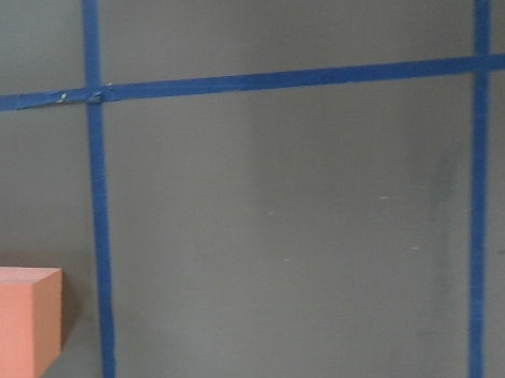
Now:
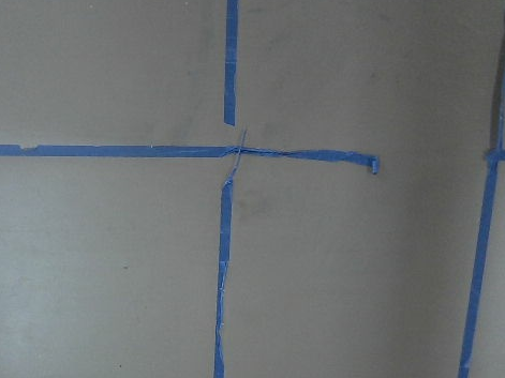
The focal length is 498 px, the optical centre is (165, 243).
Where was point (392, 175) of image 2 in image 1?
out of view
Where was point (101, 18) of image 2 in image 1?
[299, 272]
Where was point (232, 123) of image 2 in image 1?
out of view
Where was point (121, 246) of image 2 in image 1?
out of view
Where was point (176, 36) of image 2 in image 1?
[401, 288]
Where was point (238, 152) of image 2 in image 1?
out of view
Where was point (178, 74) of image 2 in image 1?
[405, 334]
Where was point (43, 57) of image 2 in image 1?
[223, 324]
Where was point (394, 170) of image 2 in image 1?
out of view
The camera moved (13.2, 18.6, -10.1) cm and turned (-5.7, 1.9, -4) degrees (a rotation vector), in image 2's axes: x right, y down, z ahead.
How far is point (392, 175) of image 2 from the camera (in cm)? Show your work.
Match in image 1: out of view, so can't triangulate
Depth by eye ≈ 45.0 cm
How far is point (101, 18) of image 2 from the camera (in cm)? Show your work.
Match in image 1: (299, 272)
Lens distortion: small
With the camera's turn undone = (299, 272) rotated by (5.7, -1.9, 4) degrees = (281, 231)
Shift in y = 231 − 18 = 213 px
Pixels from centre = 231 − 243 = -12 px
Depth = (focal length × move down − pixels from centre × move ahead) ÷ shift = (498 × 18.6 − (-12) × (-10.1)) ÷ 213 = (9262.8 − 121.2) ÷ 213 = 9141.6 ÷ 213 = 42.9 cm
